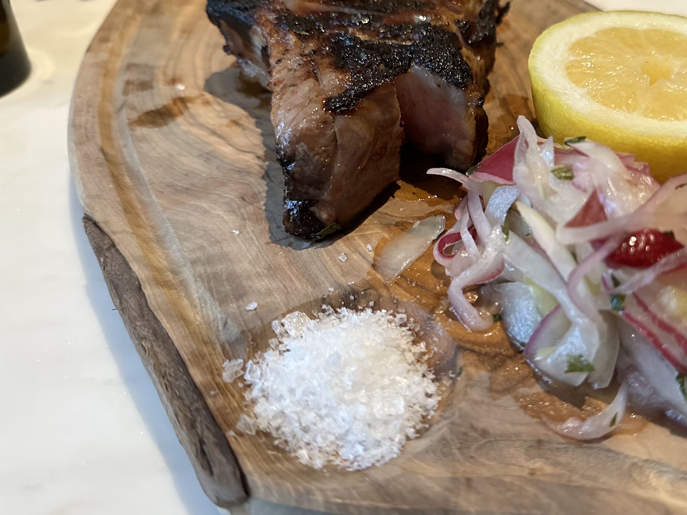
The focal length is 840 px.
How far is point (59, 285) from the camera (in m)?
0.212
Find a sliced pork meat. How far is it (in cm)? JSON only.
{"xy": [366, 65], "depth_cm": 21.8}
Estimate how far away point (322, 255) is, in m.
0.210
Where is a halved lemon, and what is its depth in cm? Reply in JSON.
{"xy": [656, 89], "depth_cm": 22.0}
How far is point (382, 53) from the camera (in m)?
0.223
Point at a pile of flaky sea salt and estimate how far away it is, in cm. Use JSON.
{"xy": [340, 388], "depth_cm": 17.6}
